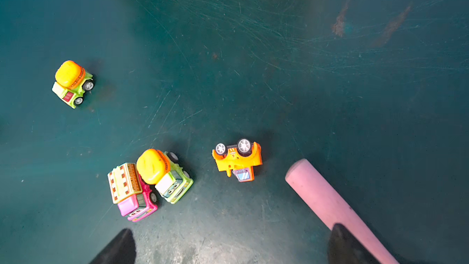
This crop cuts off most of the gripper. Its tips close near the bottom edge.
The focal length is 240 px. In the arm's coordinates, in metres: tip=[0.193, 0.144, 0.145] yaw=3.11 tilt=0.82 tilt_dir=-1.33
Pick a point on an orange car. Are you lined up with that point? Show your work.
Orange car: pixel (236, 160)
Going straight down, the gripper lands at: (263, 209)
Offset right in the image ≈ -0.018 m
Offset up in the image ≈ 0.040 m
Image right, in the arm's axes = (cos(yaw), sin(yaw)) = (cos(3.11), sin(3.11)) = (-1.000, 0.032)
Image up, in the arm's axes = (-sin(yaw), cos(yaw)) = (-0.032, -1.000)
Move = offset right · image right + offset up · image up = -0.018 · (-1.000, 0.032) + 0.040 · (-0.032, -1.000) = (0.017, -0.041) m
New position = tip + move = (0.193, 0.144) + (0.017, -0.041) = (0.210, 0.103) m
Distance to move = √(0.017² + (-0.041)²) = 0.044 m
Lined up (within 0.02 m)? 0.044 ≥ 0.02, so no
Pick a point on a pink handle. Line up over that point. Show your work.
Pink handle: pixel (304, 178)
Going straight down, the gripper lands at: (263, 209)
Offset right in the image ≈ 0.038 m
Offset up in the image ≈ 0.025 m
Image right, in the arm's axes = (cos(yaw), sin(yaw)) = (cos(3.11), sin(3.11)) = (-1.000, 0.032)
Image up, in the arm's axes = (-sin(yaw), cos(yaw)) = (-0.032, -1.000)
Move = offset right · image right + offset up · image up = 0.038 · (-1.000, 0.032) + 0.025 · (-0.032, -1.000) = (-0.039, -0.024) m
New position = tip + move = (0.193, 0.144) + (-0.039, -0.024) = (0.154, 0.120) m
Distance to move = √((-0.039)² + (-0.024)²) = 0.046 m
Already lined up (within 0.02 m)? 0.046 ≥ 0.02, so no
